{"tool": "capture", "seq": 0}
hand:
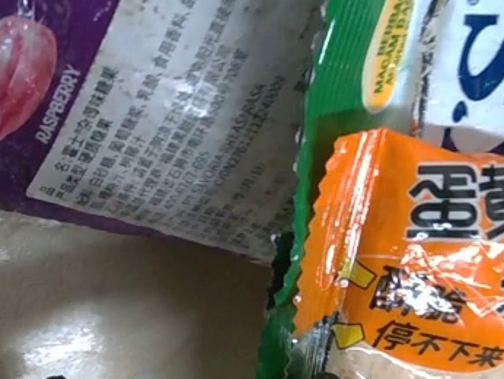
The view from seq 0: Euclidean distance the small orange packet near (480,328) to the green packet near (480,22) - 4.8 cm.
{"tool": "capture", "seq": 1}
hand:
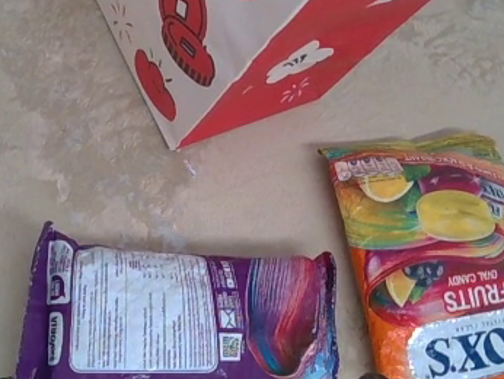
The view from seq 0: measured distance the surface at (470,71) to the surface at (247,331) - 7.5 cm.
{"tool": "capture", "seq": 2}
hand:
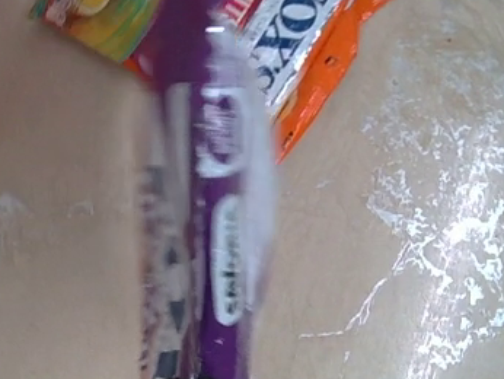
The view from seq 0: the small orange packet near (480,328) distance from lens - 9.4 cm.
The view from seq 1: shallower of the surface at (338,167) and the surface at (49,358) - The surface at (49,358).
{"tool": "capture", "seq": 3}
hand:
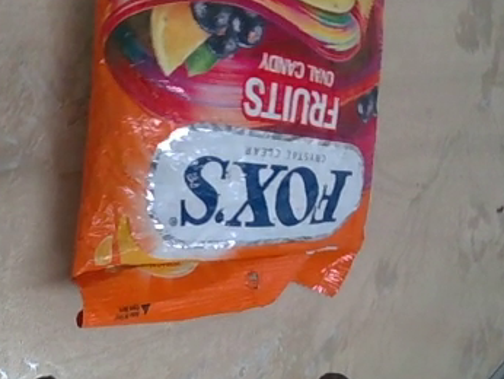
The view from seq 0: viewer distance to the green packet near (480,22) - 9.5 cm.
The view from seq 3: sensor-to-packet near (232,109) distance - 15.8 cm.
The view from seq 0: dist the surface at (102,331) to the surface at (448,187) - 6.9 cm.
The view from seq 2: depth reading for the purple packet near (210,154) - 8.6 cm.
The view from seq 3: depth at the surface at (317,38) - 18.1 cm.
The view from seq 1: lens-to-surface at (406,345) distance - 30.5 cm.
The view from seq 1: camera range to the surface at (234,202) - 31.2 cm.
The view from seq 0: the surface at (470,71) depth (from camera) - 9.7 cm.
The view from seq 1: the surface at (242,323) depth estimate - 25.3 cm.
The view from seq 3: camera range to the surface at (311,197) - 19.0 cm.
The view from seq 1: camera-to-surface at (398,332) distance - 30.5 cm.
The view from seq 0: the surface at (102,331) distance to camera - 11.0 cm.
